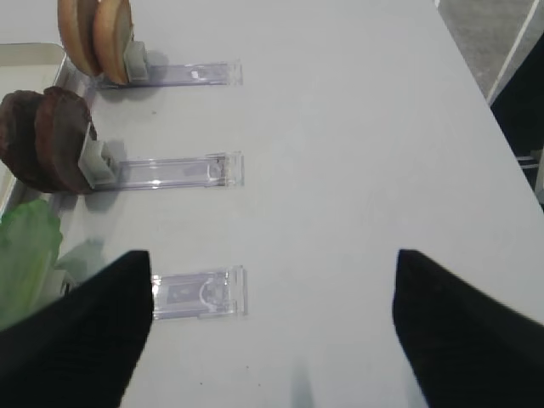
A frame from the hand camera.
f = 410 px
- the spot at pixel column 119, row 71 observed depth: 0.435 meters
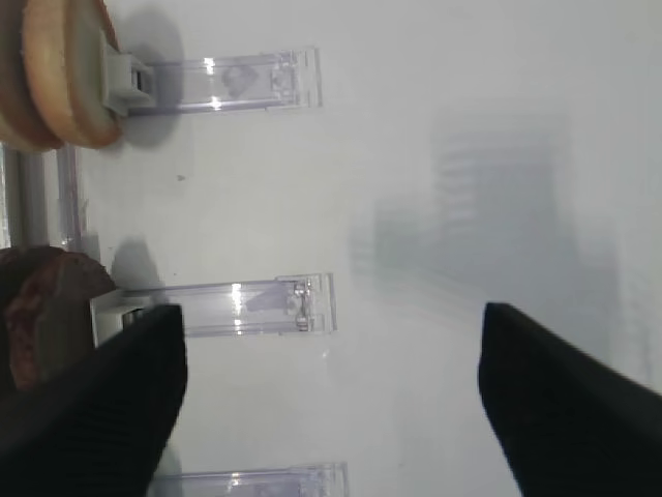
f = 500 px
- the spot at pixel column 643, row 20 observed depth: 0.313 meters
